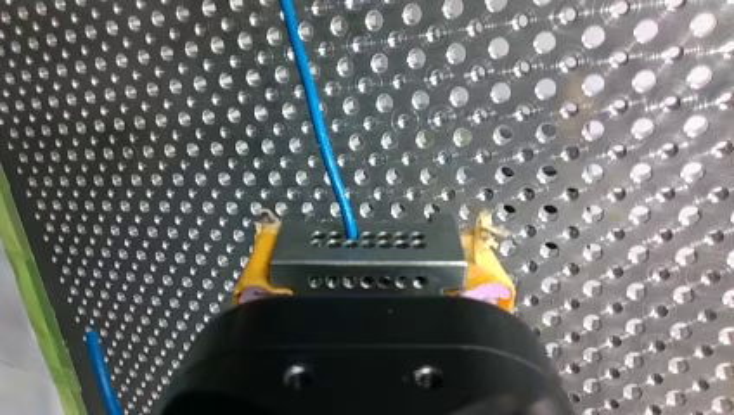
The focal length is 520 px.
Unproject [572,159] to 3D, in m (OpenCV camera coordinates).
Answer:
(0.099, -0.026, 0.248)

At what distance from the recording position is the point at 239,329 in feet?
0.27

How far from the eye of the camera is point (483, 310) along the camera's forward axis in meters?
0.09

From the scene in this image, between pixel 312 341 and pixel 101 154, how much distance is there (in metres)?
0.36

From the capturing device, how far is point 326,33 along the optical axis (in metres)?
0.28

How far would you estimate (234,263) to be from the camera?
369mm

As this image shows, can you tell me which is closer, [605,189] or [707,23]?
[707,23]

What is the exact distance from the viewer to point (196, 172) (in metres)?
0.35

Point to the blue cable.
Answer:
(321,130)

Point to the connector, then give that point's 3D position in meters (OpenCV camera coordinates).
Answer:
[364, 251], at (0.000, 0.009, 0.119)

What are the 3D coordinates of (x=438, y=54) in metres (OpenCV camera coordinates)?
(0.036, -0.078, 0.255)

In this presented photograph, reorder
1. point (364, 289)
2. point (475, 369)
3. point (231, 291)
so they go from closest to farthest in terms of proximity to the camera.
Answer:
1. point (475, 369)
2. point (364, 289)
3. point (231, 291)

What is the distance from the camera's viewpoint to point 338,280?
11.8 centimetres

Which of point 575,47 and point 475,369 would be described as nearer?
point 475,369

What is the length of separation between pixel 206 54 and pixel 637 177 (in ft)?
0.80

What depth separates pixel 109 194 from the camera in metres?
0.40

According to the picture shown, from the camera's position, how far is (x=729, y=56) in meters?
0.21

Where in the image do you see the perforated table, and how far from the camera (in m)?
[606,130], 0.237 m

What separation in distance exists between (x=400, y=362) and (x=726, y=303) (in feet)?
0.77

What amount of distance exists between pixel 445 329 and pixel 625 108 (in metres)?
0.19
